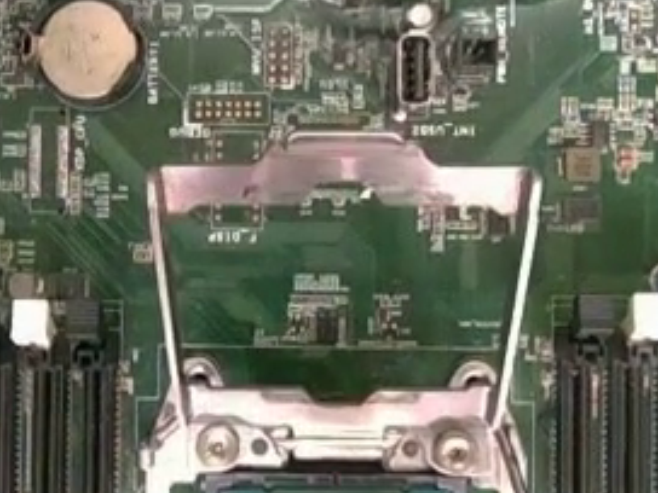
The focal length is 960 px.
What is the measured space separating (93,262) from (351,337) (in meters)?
0.054

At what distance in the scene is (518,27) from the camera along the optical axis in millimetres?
196

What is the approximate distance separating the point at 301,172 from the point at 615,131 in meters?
0.064

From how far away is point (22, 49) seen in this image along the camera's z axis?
18.7 cm

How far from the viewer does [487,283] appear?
195mm

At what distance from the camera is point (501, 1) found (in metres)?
0.196

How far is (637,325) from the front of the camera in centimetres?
17.6

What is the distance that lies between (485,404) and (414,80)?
0.065 meters

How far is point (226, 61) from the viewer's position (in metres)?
0.195

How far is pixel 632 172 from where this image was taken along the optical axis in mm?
196

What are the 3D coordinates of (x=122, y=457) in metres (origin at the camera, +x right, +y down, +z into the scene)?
(-0.041, 0.042, 0.192)

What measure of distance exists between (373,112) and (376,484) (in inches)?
2.91

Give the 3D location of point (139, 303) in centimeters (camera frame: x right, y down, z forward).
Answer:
(-3.8, 1.1, 19.3)

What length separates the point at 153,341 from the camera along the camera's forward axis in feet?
0.634

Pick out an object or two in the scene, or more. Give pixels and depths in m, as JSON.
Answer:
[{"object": "cpu cover", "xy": [337, 155], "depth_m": 0.193}]
